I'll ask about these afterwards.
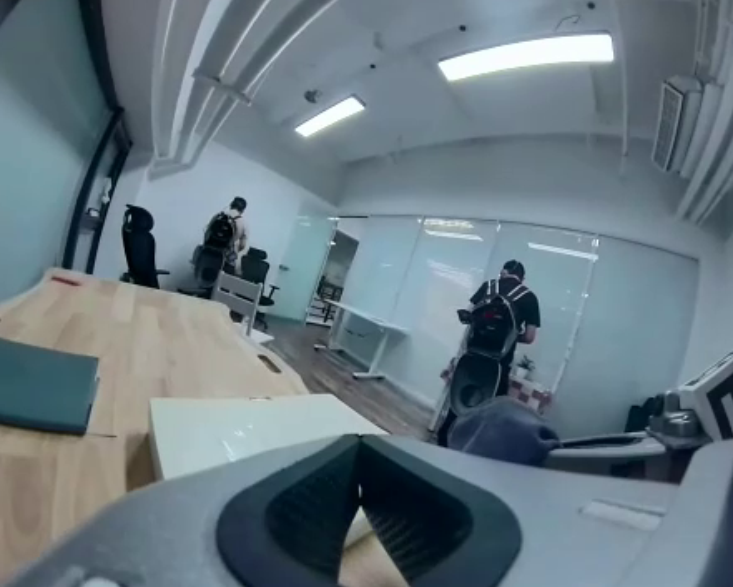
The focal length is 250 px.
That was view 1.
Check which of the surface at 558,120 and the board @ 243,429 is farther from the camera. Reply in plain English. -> Seen from the camera, of the surface at 558,120 and the board @ 243,429 the further one is the surface at 558,120.
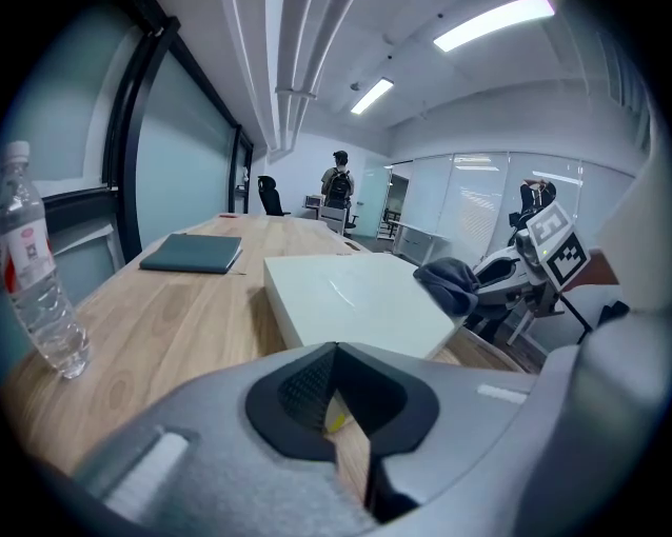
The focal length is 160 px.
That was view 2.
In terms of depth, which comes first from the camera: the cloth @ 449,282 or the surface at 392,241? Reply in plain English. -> Between the cloth @ 449,282 and the surface at 392,241, the lens is nearest to the cloth @ 449,282.
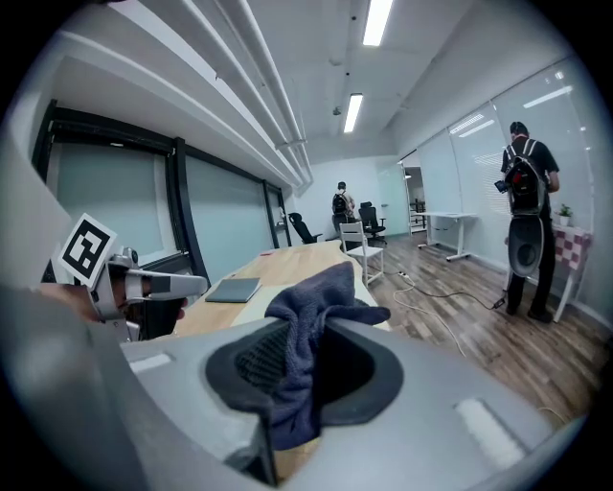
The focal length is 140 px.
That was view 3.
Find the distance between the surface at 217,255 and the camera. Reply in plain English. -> Looking through the camera, the surface at 217,255 is about 1.21 metres away.
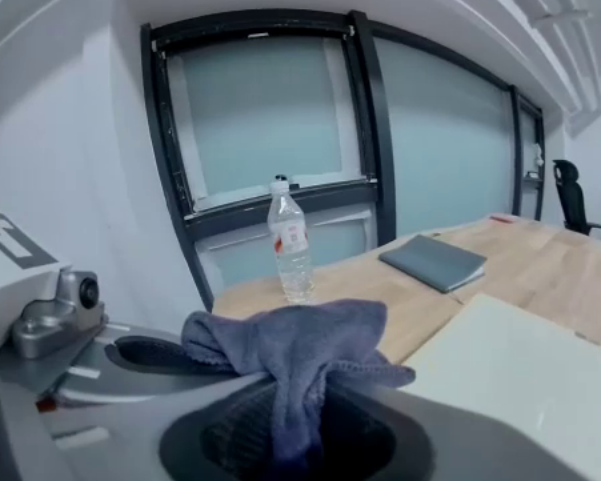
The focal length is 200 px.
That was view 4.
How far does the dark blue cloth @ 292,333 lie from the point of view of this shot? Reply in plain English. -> Judging by eye, the dark blue cloth @ 292,333 is 0.10 metres from the camera.
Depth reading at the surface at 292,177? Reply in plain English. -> The surface at 292,177 lies at roughly 0.91 metres from the camera.
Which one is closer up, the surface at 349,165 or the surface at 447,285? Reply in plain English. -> Comparing the surface at 349,165 with the surface at 447,285, the nearer to the camera is the surface at 447,285.
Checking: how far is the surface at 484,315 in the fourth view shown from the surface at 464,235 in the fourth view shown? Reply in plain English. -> The surface at 484,315 in the fourth view shown and the surface at 464,235 in the fourth view shown sit about 0.56 metres from each other.
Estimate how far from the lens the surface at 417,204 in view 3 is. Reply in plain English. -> From where the picture was taken, the surface at 417,204 in view 3 is about 3.56 metres away.
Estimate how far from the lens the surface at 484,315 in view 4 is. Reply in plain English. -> Judging by eye, the surface at 484,315 in view 4 is 0.19 metres from the camera.
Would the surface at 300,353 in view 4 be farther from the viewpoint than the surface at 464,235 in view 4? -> No
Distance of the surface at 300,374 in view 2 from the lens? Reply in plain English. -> The surface at 300,374 in view 2 sits 0.07 metres from the camera.
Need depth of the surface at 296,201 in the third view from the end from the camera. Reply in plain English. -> From the lens, the surface at 296,201 in the third view from the end is about 3.62 metres away.
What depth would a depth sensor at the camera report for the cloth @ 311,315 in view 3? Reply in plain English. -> The depth of the cloth @ 311,315 in view 3 is 0.09 metres.
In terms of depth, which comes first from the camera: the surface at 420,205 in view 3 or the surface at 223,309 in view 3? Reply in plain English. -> Of the surface at 223,309 in view 3 and the surface at 420,205 in view 3, the one nearer the lens is the surface at 223,309 in view 3.
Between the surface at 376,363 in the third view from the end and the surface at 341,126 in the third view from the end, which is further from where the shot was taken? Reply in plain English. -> Looking at the surface at 341,126 in the third view from the end and the surface at 376,363 in the third view from the end, the one further back is the surface at 341,126 in the third view from the end.
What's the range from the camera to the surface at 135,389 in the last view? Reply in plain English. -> The surface at 135,389 in the last view lies at roughly 0.06 metres from the camera.
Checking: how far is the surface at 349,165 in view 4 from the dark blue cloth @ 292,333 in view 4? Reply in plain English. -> The 3D distance between the surface at 349,165 in view 4 and the dark blue cloth @ 292,333 in view 4 comes to 0.99 metres.
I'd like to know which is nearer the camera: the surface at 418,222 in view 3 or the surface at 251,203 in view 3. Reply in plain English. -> Between the surface at 251,203 in view 3 and the surface at 418,222 in view 3, the nearer to the camera turns out to be the surface at 251,203 in view 3.
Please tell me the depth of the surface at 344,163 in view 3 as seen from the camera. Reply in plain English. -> The camera sees the surface at 344,163 in view 3 at a depth of 3.82 metres.
